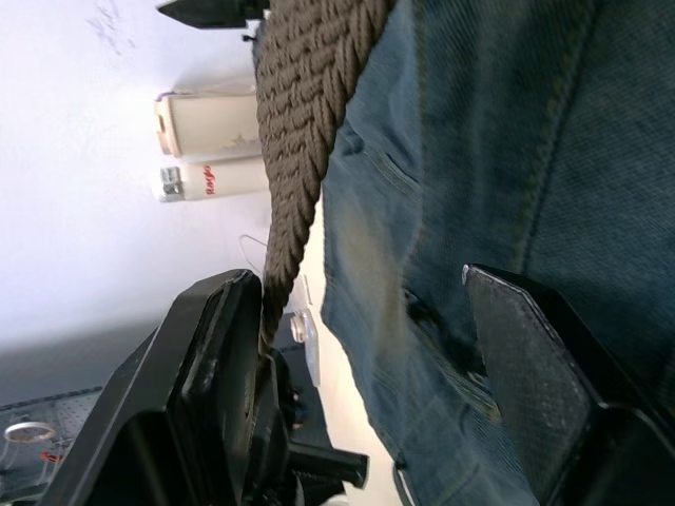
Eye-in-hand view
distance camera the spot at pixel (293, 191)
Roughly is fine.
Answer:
That's 9 cm.
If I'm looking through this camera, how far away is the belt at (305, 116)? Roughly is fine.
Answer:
The camera is 8 cm from the belt at (305, 116).
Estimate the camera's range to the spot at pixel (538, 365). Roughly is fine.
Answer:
Approximately 7 cm.
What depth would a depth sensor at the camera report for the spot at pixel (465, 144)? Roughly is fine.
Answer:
12 cm, roughly.
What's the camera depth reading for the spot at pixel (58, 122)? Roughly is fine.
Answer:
Looks like 62 cm.
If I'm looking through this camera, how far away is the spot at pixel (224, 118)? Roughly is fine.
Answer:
Roughly 60 cm.
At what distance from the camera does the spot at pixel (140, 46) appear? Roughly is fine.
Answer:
Roughly 57 cm from the viewpoint.
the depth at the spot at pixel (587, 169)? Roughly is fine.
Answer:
The spot at pixel (587, 169) sits about 9 cm away.
